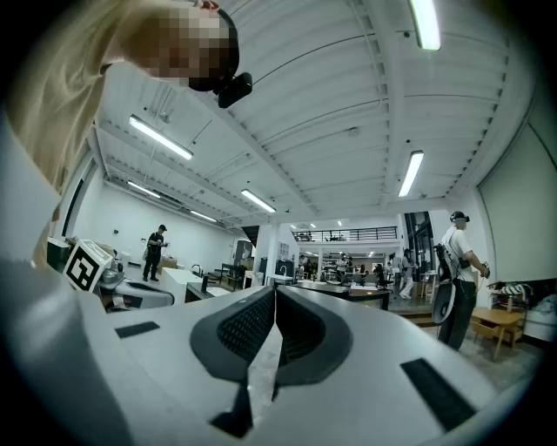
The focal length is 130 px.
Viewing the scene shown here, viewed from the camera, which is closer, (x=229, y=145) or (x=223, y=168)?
(x=229, y=145)

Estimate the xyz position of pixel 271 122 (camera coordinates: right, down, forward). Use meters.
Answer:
(-0.061, -1.284, 1.474)

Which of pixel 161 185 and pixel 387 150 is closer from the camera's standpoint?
pixel 387 150

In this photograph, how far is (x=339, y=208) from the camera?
3.546 m

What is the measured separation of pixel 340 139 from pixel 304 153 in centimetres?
59.9

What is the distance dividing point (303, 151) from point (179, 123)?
199.2cm

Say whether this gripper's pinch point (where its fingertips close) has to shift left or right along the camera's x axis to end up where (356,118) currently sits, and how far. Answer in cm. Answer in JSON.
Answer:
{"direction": "right", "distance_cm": 96.7}

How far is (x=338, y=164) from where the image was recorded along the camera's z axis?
6.632ft

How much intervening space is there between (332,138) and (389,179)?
1.454 meters

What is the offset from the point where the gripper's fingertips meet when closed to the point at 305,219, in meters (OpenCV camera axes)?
(0.929, -0.074, 3.949)

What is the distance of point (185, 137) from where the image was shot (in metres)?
1.720

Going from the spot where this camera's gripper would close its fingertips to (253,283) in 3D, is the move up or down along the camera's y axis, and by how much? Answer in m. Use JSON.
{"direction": "down", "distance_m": 1.925}

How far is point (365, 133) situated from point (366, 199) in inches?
76.78

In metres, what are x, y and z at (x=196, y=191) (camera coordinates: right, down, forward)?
(-2.470, -0.904, 3.605)

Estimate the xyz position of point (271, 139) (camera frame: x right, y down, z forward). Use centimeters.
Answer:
(-6.9, -119.0, 174.7)

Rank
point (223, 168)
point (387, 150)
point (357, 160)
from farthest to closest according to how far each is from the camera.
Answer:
point (223, 168) → point (357, 160) → point (387, 150)

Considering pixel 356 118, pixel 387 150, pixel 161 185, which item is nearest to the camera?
pixel 356 118

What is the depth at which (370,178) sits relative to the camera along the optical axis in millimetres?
2165

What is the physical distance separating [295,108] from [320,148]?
725 mm

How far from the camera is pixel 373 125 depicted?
3.946 feet

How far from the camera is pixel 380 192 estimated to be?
2467mm

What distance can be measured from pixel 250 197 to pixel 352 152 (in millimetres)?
2172

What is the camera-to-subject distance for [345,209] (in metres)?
3.510

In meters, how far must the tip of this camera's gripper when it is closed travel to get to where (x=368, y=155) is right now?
2.412

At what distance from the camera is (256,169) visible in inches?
96.53

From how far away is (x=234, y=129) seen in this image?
4.894 ft
